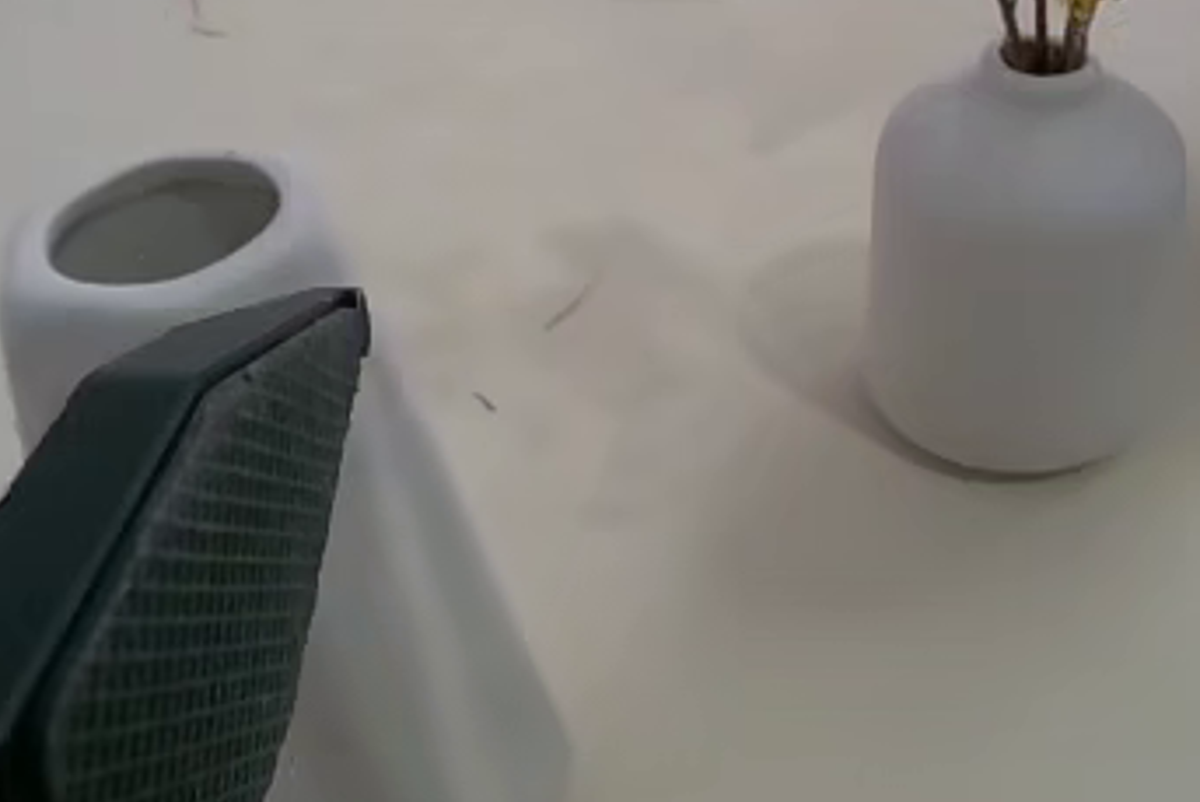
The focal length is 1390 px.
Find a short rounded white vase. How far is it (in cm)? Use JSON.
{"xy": [1030, 201], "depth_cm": 28.2}
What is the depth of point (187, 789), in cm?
7.1
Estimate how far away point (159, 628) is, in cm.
6.8
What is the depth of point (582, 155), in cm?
46.1
